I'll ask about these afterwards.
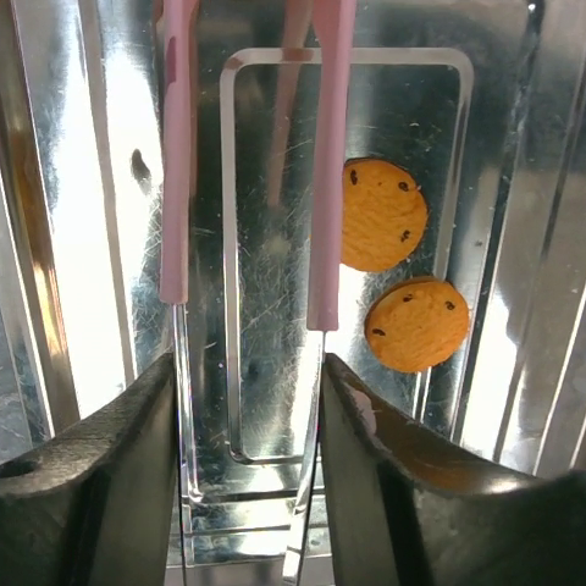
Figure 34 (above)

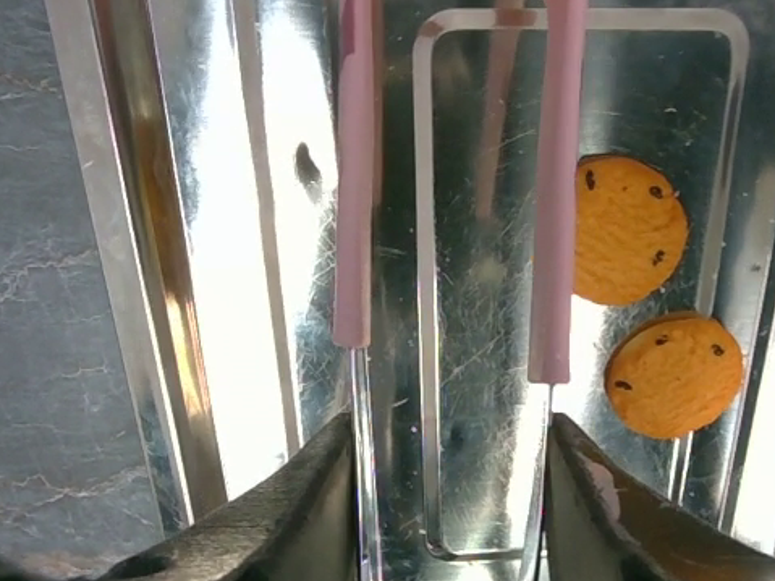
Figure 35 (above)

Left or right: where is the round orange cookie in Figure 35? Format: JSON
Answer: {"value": "right"}
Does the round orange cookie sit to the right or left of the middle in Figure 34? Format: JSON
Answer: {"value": "right"}
